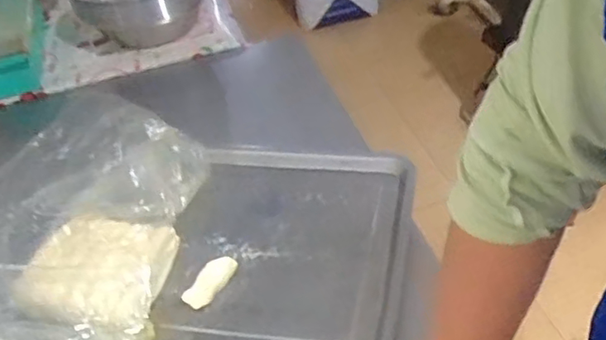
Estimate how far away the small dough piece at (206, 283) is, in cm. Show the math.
Opposite edges: (230, 257), (190, 307)
Real size ≈ 7.6 cm
Apparent size = √((230 − 190)² + (307 − 257)²) = 64 px
Focal length ≈ 560 px
Distance from the camera = focal length × real size / apparent size = 560 × 7.6 / 64 = 66.5 cm
